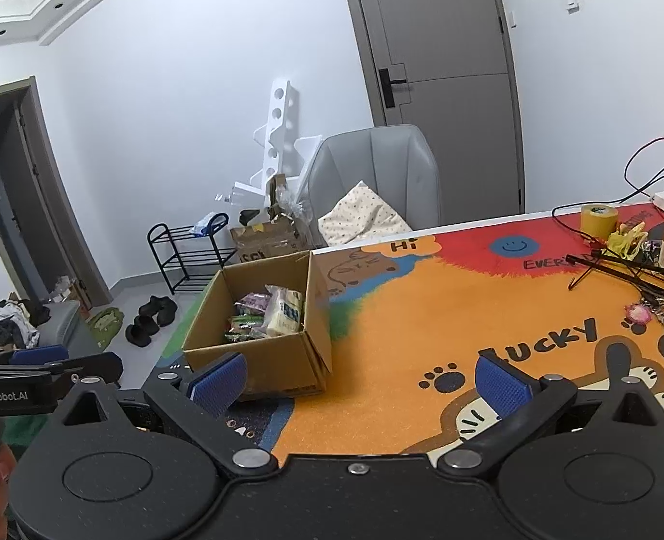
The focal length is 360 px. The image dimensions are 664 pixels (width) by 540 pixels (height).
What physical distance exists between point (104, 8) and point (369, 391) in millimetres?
2934

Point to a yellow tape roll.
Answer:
[599, 222]

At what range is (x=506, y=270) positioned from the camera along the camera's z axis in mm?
555

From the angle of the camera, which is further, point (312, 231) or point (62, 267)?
point (62, 267)

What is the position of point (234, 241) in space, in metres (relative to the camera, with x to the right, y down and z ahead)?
(-0.580, -0.166, 2.103)

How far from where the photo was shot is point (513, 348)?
0.41 metres

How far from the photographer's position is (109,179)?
7.688ft

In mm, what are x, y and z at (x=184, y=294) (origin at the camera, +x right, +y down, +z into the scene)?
(-1086, 177, 2496)

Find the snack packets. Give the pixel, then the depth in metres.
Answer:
(271,312), 0.485 metres

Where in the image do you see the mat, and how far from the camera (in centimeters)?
(445,316), 49.9 centimeters

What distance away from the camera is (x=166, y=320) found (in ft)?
7.11

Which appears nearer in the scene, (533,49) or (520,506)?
(520,506)

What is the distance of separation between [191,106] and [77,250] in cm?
156.3

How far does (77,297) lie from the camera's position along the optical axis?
8.288 ft

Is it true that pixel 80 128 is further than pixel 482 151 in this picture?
Yes

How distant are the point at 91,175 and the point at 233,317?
265.8cm

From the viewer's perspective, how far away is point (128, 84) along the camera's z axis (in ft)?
6.49

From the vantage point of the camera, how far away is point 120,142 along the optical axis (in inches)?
86.41

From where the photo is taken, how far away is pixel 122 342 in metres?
2.11

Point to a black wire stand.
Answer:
(638, 273)

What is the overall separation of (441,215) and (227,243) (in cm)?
153.6
